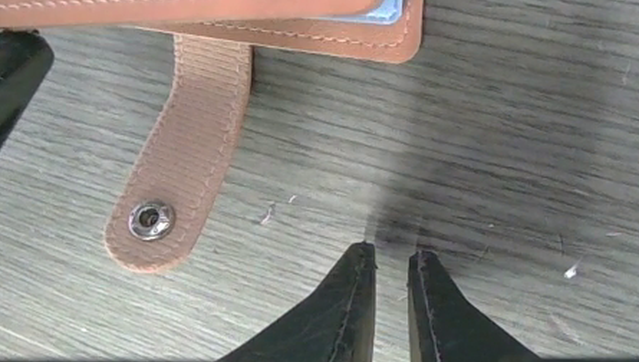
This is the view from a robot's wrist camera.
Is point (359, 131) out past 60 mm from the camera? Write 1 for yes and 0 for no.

1

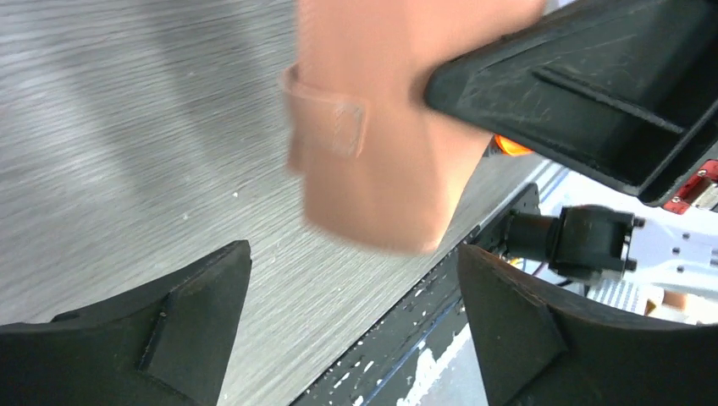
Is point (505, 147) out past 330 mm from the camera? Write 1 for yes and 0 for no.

1

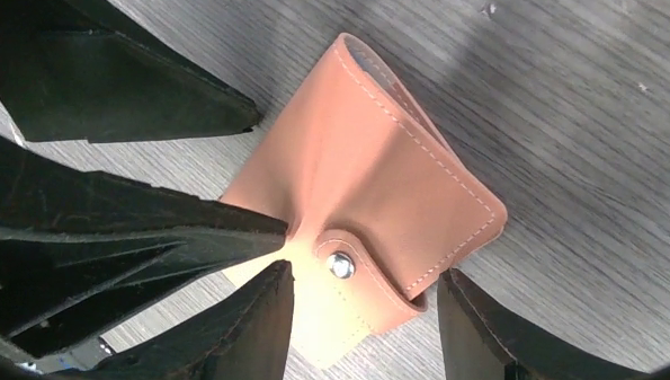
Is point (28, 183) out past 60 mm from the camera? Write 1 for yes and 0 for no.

1

